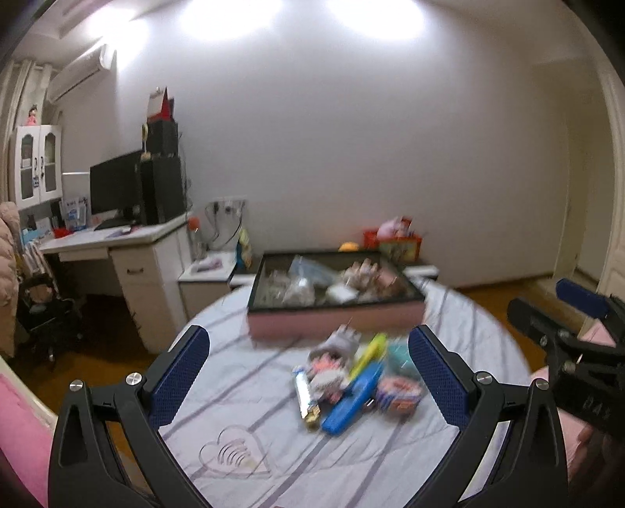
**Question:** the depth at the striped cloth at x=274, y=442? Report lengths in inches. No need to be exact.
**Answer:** 7 in

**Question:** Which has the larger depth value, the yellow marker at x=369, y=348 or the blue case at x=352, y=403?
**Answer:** the yellow marker

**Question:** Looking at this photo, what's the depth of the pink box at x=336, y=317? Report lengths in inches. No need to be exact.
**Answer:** 13 in

